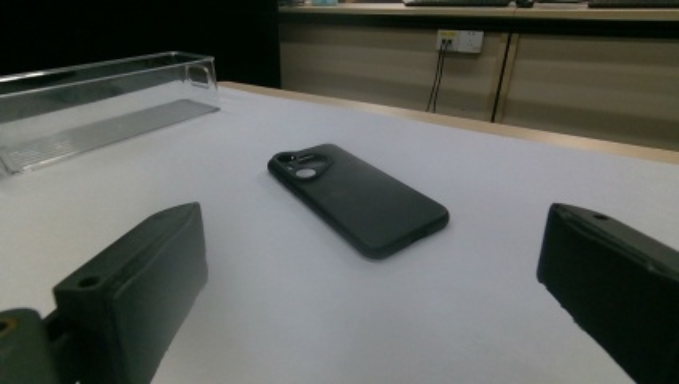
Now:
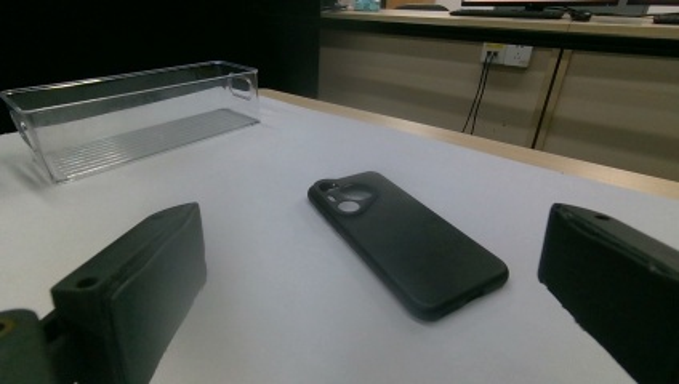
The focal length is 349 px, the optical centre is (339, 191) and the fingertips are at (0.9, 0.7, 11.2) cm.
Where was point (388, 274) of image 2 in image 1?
[341, 224]
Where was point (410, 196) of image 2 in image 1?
[362, 160]
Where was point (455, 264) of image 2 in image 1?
[402, 211]
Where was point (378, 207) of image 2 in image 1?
[333, 171]
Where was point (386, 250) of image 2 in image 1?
[340, 205]
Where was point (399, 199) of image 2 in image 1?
[352, 163]
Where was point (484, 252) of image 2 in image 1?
[427, 200]
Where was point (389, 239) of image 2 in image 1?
[342, 196]
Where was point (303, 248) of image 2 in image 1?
[264, 212]
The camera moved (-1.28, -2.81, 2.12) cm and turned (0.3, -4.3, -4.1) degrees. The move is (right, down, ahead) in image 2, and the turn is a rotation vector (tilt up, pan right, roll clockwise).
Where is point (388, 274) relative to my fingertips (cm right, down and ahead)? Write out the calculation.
Same point in image 1: (341, 224)
Lens distortion: small
Without the rotation = (341, 224) rotated by (-0.3, 4.3, 4.1) degrees = (365, 227)
Shift in y = 227 − 274 = -47 px
Pixels from centre = 227 − 191 = 36 px
Depth = (focal length × move down − pixels from centre × move ahead) / shift = (349 × (-2.81) − 36 × 2.12) / (-47) = (-980.69 − 76.32) / (-47) = -1057.01 / (-47) = 22.5 cm
Right of the camera = (x − centre x) × depth / focal length = (388 − 339) × 22.5 / 349 = 3.2 cm
Down from the camera = (y − centre y) × depth / focal length = (274 − 191) × 22.5 / 349 = 5.4 cm
From the fingertips = (right, down, depth) − fingertips = (3.2, 5.4, 22.5) − (0.9, 0.7, 11.2) = (2.3, 4.7, 11.3) cm
Between the fingers? no
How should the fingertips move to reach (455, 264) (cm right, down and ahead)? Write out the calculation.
Same point in image 1: (402, 211)
Lens distortion: small
Without the rotation = (402, 211) rotated by (-0.3, 4.3, 4.1) degrees = (428, 219)
Shift in y = 219 − 264 = -45 px
Pixels from centre = 219 − 191 = 28 px
Depth = (focal length × move down − pixels from centre × move ahead) / shift = (349 × (-2.81) − 28 × 2.12) / (-45) = (-980.69 − 59.36) / (-45) = -1040.05 / (-45) = 23.1 cm
Right of the camera = (x − centre x) × depth / focal length = (455 − 339) × 23.1 / 349 = 7.7 cm
Down from the camera = (y − centre y) × depth / focal length = (264 − 191) × 23.1 / 349 = 4.8 cm
From the fingertips = (right, down, depth) − fingertips = (7.7, 4.8, 23.1) − (0.9, 0.7, 11.2) = (6.8, 4.1, 11.9) cm
Between the fingers? no
